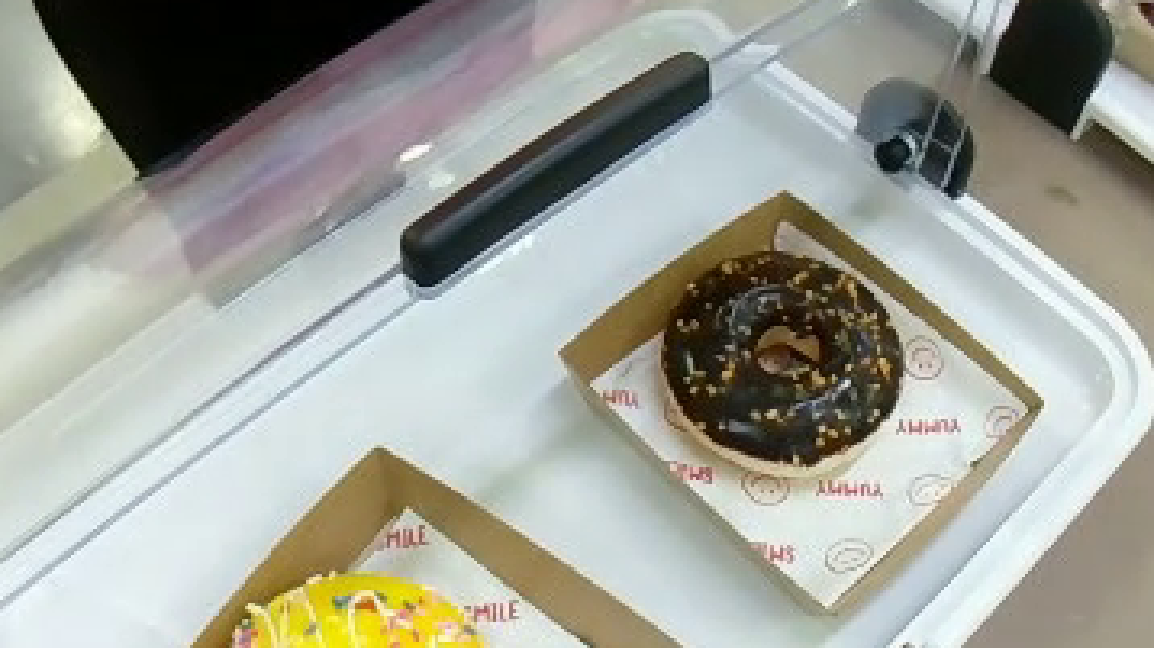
Considering only the image's vertical axis, the way the cardboard box at (381, 485) lies from the chocolate donut at (778, 349) is down.
To place the cardboard box at (381, 485) at the chocolate donut at (778, 349), the robot would have to move it horizontally to the right in the image.
